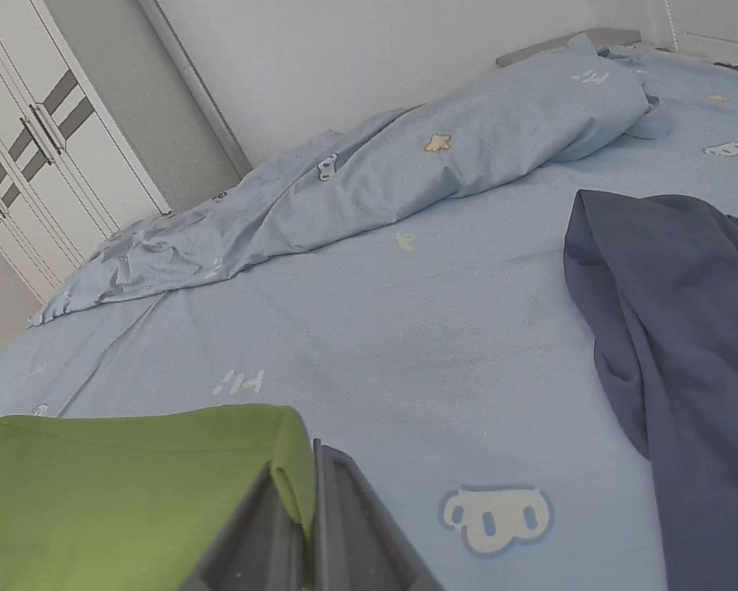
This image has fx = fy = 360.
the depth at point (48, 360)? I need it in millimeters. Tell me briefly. Maybe 552 mm.
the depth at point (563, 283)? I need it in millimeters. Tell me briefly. Maybe 258 mm.
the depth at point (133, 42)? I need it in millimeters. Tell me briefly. Maybe 1022 mm.
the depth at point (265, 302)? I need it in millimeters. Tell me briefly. Maybe 403 mm.
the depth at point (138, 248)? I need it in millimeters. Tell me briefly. Maybe 678 mm.
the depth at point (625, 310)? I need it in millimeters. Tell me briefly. Maybe 191 mm.
